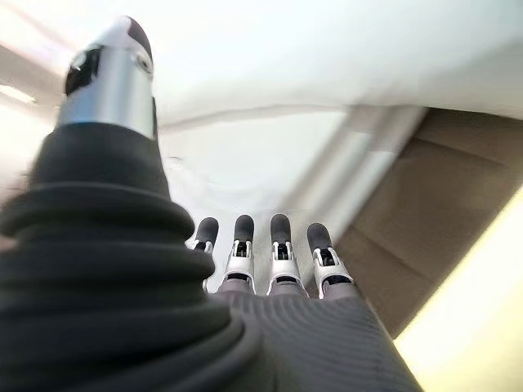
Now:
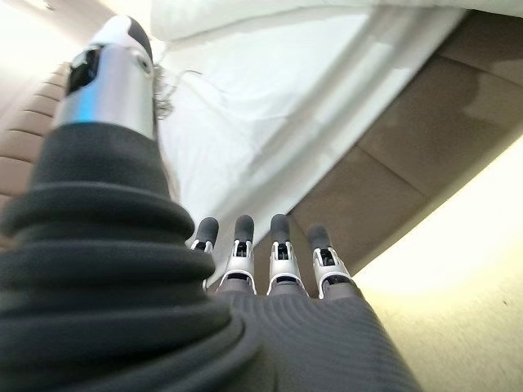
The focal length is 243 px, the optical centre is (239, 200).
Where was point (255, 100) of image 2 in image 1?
[243, 188]
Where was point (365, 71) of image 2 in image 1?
[348, 160]
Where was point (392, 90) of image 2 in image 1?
[376, 173]
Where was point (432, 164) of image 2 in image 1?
[434, 246]
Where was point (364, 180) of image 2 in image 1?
[366, 264]
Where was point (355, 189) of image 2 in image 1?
[358, 274]
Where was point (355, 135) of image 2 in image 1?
[347, 217]
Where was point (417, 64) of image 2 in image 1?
[395, 148]
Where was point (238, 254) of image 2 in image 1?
on the gripper
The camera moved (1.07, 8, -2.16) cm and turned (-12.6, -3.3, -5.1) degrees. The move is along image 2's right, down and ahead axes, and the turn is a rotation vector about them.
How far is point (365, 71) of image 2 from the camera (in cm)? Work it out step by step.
Same point in image 1: (348, 160)
Lens distortion: small
Corrected for the turn = (348, 160) rotated by (12.6, 3.3, 5.1) degrees = (378, 112)
Parallax in y = 112 - 71 = 41 px
Pixels from centre = 112 - 200 = -88 px
Depth = (focal length · move down - pixels from centre · move ahead) / parallax = (243 · 8 - (-88) · (-2.16)) / 41 = (1944 - 190.08) / 41 = 1753.92 / 41 = 42.8 cm
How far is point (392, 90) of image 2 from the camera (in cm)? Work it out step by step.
Same point in image 1: (376, 173)
Lens distortion: small
Corrected for the turn = (376, 173) rotated by (12.6, 3.3, 5.1) degrees = (407, 129)
Parallax in y = 129 - 90 = 39 px
Pixels from centre = 129 - 200 = -71 px
Depth = (focal length · move down - pixels from centre · move ahead) / parallax = (243 · 8 - (-71) · (-2.16)) / 39 = (1944 - 153.36) / 39 = 1790.64 / 39 = 45.9 cm
